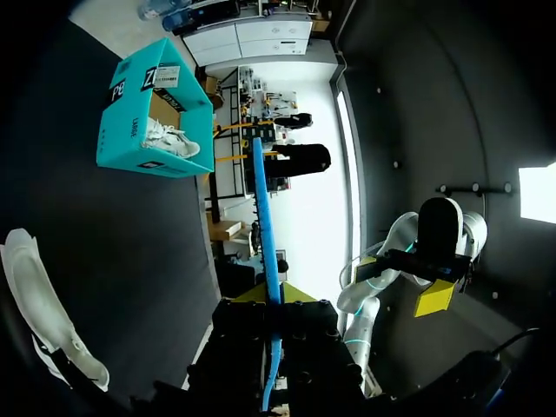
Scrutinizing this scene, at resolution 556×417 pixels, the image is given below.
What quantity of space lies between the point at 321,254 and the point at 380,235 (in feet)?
3.824

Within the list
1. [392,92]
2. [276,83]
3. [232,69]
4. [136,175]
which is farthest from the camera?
[276,83]

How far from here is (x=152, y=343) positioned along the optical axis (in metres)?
0.310

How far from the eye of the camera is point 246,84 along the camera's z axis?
264.1 cm

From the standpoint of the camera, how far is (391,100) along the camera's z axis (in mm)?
2268

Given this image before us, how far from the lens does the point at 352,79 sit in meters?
2.620

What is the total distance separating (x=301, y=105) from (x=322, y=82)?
0.840m

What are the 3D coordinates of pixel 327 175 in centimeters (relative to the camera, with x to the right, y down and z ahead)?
(91.0, -66.5, 317.2)

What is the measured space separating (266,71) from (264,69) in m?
0.059

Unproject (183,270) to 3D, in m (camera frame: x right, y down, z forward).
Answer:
(-0.349, 0.217, 0.604)

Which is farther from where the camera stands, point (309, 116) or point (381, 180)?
point (381, 180)

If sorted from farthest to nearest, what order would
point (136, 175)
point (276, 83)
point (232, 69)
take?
point (276, 83)
point (232, 69)
point (136, 175)

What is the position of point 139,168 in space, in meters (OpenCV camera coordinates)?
(-0.347, -0.111, 0.360)

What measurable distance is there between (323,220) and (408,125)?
2.252m

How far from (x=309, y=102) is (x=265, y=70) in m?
1.073

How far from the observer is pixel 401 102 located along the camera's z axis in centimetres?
205.0

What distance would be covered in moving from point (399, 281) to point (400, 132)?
8.699ft

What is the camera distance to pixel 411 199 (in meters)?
2.362

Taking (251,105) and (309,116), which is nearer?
(309,116)

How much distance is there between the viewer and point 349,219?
10.524 ft

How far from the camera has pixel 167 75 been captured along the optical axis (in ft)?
1.116

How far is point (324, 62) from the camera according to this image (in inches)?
94.82

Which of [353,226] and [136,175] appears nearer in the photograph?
[136,175]
